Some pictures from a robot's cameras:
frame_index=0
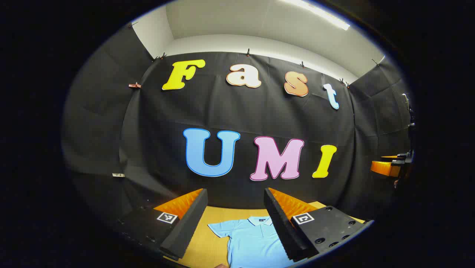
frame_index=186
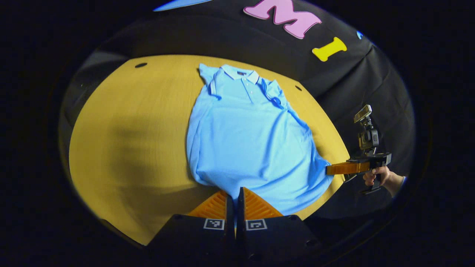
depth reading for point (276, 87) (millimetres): 444
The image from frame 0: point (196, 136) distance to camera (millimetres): 646
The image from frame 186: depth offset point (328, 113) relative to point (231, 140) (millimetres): 491
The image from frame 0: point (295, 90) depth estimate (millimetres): 759
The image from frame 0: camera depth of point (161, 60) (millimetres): 676
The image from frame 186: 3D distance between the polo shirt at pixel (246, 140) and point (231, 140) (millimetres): 35
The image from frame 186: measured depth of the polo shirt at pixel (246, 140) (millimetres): 245
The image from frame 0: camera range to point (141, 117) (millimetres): 618
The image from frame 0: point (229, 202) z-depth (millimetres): 692
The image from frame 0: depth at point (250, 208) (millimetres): 712
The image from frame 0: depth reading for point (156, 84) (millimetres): 642
